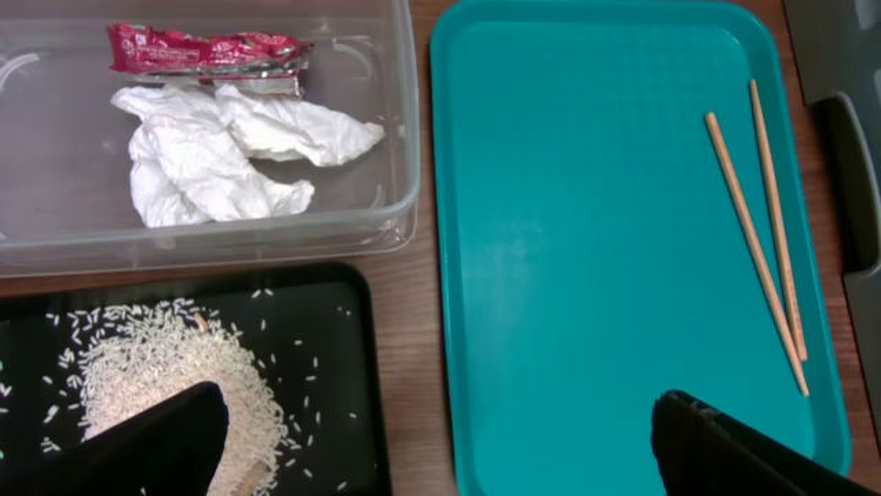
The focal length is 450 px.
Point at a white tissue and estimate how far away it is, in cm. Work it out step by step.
Pixel: (282, 128)
Edge pixels: (222, 117), (372, 146)
Size in the image = √((372 − 222)² + (146 − 117)²) = 153 px
Physical size ≈ 9.9 cm
Depth = focal length × physical size / size in the image = 450 × 9.9 / 153 = 29.1 cm
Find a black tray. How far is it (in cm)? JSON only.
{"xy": [320, 302], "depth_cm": 32.5}
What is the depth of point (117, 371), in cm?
30.1
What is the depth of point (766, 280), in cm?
36.2
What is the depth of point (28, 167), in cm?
31.8
